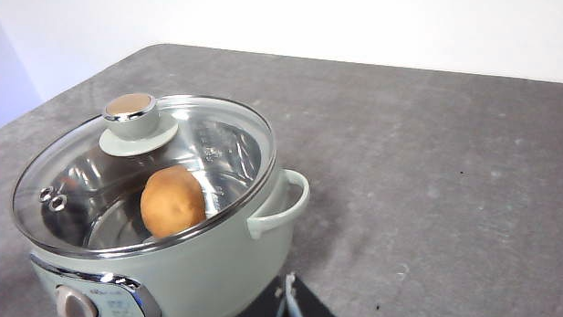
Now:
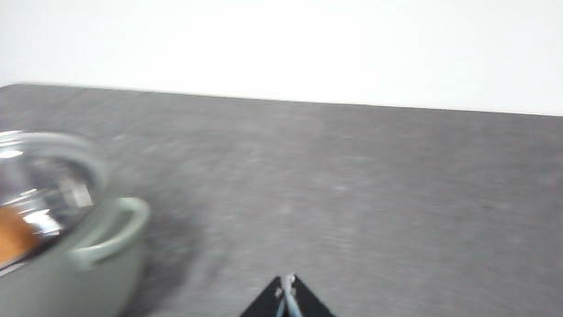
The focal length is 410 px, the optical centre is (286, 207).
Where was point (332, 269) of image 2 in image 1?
[488, 265]
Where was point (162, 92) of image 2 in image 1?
[296, 57]
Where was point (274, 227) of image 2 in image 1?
[419, 210]
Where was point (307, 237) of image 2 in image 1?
[458, 226]
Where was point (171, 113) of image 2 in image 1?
[305, 80]
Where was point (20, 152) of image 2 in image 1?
[192, 115]
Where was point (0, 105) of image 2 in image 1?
[147, 64]
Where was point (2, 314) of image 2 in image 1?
[186, 272]
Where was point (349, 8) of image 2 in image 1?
out of view
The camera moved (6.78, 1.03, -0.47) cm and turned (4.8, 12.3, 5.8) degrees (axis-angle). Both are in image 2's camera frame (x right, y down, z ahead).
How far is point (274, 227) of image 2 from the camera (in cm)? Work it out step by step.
Same point in image 1: (419, 210)
Lens distortion: small
Corrected for the turn = (419, 210) rotated by (-4.8, -12.3, -5.8) degrees = (328, 235)
Disparity in x = 328 - 274 = 54 px
Pixels from centre = 328 - 286 = 42 px
Depth = (focal length * move right - pixels from centre * move ahead) / disparity = (410 * 6.78 - 42 * (-0.47)) / 54 = (2779.8 - (-19.74)) / 54 = 2799.54 / 54 = 51.8 cm
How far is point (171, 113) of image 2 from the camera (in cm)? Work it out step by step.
Same point in image 1: (305, 80)
Lens distortion: small
Corrected for the turn = (305, 80) rotated by (-4.8, -12.3, -5.8) degrees = (206, 118)
Disparity in x = 206 - 171 = 35 px
Pixels from centre = 206 - 286 = -80 px
Depth = (focal length * move right - pixels from centre * move ahead) / disparity = (410 * 6.78 - (-80) * (-0.47)) / 35 = (2779.8 - 37.6) / 35 = 2742.2 / 35 = 78.3 cm
